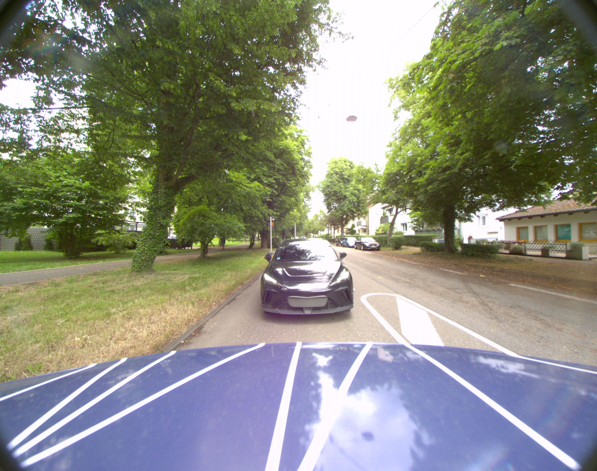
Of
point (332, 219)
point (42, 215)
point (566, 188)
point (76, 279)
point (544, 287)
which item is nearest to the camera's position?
point (544, 287)

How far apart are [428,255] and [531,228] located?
8.05 meters

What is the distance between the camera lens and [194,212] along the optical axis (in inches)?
387

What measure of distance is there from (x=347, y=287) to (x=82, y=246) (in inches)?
708

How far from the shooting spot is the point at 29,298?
5.25 meters

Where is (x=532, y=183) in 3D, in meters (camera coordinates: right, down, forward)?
(11.05, -2.56, 9.94)

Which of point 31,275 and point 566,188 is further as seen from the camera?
point 566,188

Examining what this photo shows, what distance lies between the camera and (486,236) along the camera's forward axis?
21.2 metres

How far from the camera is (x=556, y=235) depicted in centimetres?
1406

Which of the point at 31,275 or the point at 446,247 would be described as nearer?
the point at 31,275

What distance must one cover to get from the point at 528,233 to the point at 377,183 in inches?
460

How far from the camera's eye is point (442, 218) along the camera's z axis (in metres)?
13.5

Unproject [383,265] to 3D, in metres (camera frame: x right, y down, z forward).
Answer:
(4.59, 1.48, 11.44)

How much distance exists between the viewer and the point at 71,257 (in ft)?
41.5

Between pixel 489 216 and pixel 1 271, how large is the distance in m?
34.3

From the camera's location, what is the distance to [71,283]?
6.58 m

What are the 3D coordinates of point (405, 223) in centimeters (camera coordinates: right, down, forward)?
(1612, -221, 3199)

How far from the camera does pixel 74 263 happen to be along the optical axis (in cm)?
1174

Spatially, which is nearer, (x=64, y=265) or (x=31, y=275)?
(x=31, y=275)

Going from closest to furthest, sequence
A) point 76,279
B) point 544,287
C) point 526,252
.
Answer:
point 544,287, point 76,279, point 526,252

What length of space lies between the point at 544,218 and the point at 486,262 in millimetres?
8618

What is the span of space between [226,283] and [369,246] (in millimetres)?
17085

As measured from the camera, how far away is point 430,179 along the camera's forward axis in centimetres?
1041
